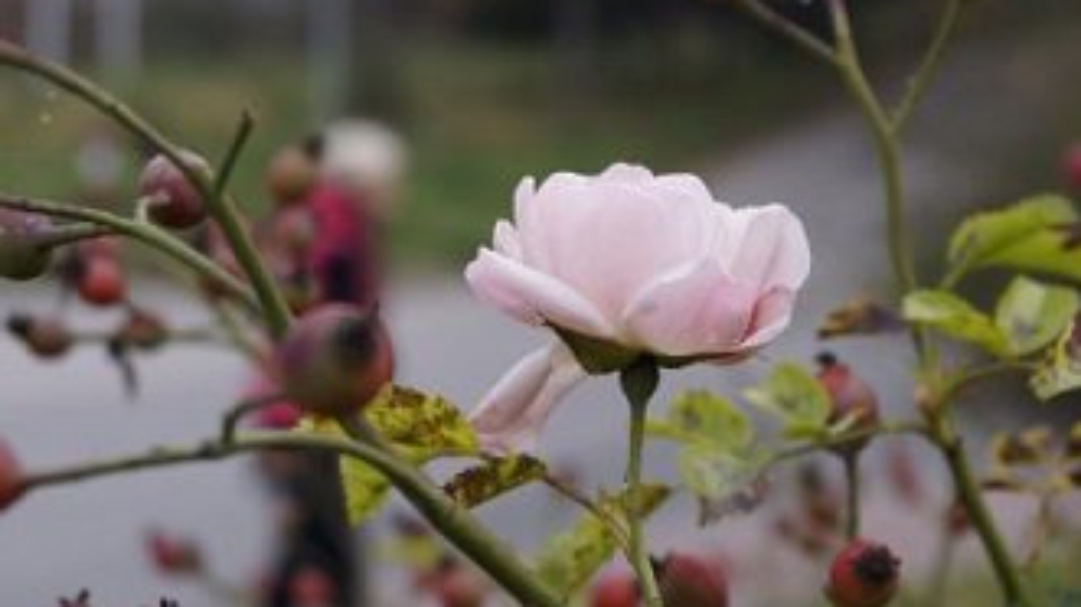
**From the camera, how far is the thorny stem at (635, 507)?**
~56.3cm

